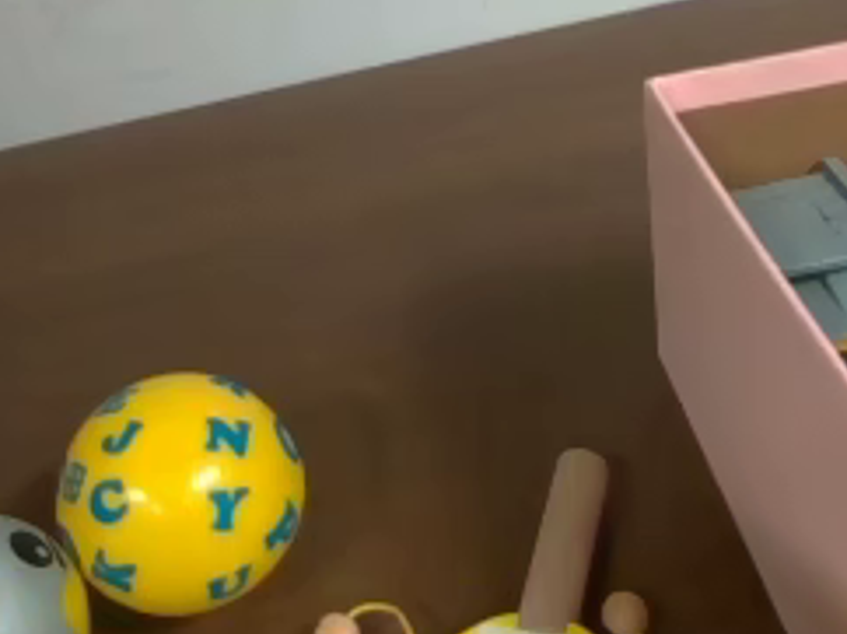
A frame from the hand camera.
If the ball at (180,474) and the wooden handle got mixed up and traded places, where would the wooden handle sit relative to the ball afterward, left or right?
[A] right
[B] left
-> [B] left
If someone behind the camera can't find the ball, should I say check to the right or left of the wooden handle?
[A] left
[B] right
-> [A] left
